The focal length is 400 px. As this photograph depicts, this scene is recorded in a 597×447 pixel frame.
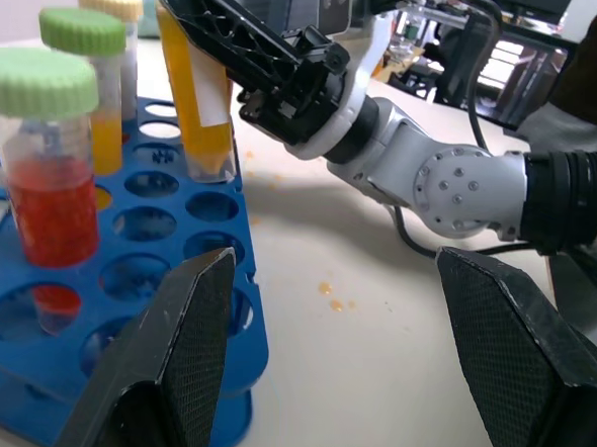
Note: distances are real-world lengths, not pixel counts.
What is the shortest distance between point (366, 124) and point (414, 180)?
0.154ft

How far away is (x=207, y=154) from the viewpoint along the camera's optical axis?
213mm

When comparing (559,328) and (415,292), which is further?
(415,292)

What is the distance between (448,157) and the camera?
0.239 m

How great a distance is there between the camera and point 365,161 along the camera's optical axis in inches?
9.73

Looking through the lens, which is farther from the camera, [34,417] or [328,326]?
[328,326]

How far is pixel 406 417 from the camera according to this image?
181 mm

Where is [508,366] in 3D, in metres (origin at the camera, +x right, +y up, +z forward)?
(0.037, -0.025, 0.069)

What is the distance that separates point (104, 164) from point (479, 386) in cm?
19.4

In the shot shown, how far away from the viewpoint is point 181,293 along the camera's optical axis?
2.86 inches

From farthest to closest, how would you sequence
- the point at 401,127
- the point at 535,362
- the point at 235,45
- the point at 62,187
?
the point at 401,127, the point at 235,45, the point at 62,187, the point at 535,362

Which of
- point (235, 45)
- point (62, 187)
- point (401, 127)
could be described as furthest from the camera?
point (401, 127)

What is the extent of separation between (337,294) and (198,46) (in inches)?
5.99

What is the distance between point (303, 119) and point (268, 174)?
4.82 inches

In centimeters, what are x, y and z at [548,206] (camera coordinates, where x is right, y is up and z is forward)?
(14.3, 1.0, 22.5)

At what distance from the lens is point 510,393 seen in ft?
0.226

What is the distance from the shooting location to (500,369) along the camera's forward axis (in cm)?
7.2

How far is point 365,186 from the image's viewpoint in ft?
0.859

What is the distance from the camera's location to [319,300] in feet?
0.757

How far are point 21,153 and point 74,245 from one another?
0.040 metres

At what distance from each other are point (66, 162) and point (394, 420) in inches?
6.67

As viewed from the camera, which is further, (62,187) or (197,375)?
(62,187)

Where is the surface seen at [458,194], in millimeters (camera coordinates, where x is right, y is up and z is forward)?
(96, 17, 238)
